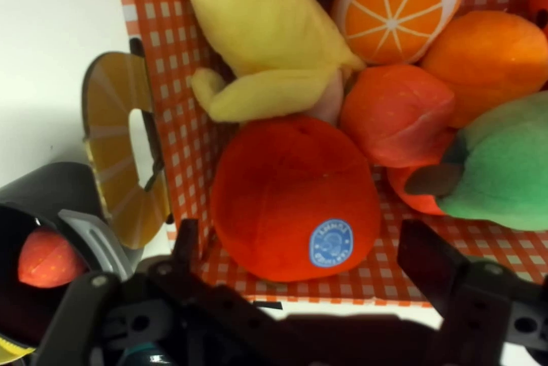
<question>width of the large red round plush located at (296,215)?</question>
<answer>About 7.5 cm, judging by the image.</answer>
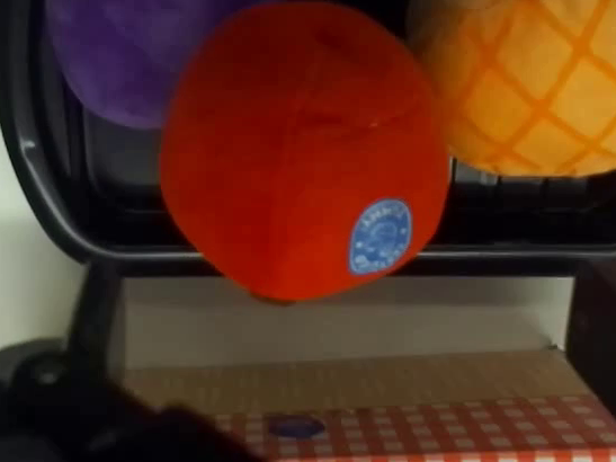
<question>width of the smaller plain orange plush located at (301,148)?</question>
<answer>About 7.3 cm, judging by the image.</answer>
